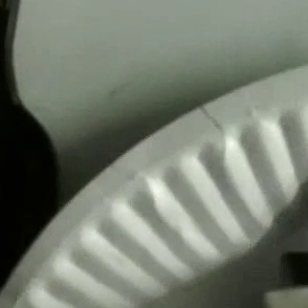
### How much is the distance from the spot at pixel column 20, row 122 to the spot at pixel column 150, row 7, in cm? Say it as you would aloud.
Four centimetres.

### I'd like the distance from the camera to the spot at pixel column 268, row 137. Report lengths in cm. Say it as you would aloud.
Fifteen centimetres.

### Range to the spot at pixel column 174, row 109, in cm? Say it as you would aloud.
Eighteen centimetres.

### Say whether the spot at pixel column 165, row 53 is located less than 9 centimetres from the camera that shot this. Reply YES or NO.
NO.

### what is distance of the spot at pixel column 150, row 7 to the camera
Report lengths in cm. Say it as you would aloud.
Eighteen centimetres.

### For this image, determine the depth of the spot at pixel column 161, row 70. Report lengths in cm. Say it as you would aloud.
Eighteen centimetres.

